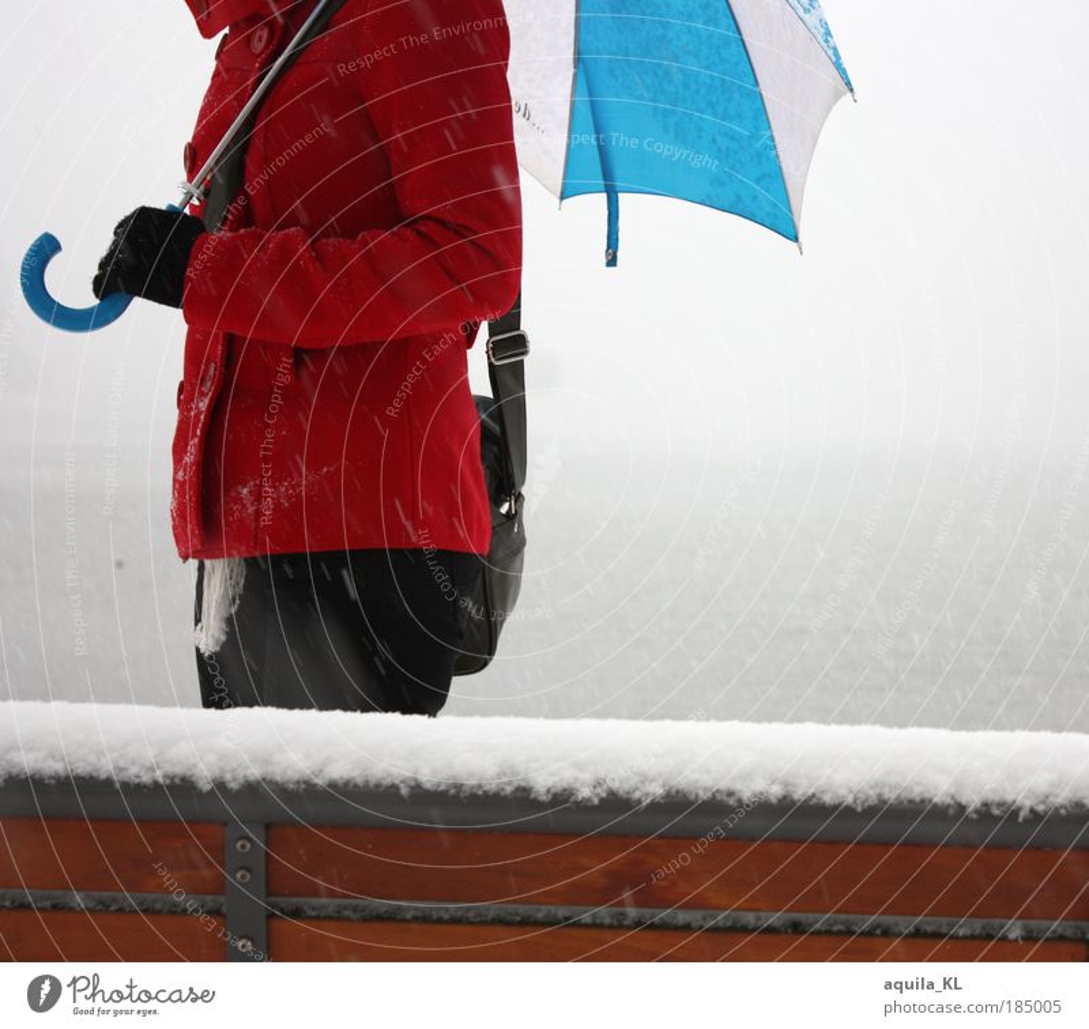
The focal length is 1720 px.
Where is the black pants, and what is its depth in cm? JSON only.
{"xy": [342, 632], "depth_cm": 170.7}
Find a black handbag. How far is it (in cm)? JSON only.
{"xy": [500, 490], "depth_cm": 188.9}
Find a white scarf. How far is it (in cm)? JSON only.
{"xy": [218, 602], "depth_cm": 173.4}
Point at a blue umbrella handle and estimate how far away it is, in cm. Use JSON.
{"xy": [56, 308], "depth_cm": 175.6}
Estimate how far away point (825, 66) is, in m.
2.187
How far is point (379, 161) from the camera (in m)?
1.687
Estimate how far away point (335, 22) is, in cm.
169.6
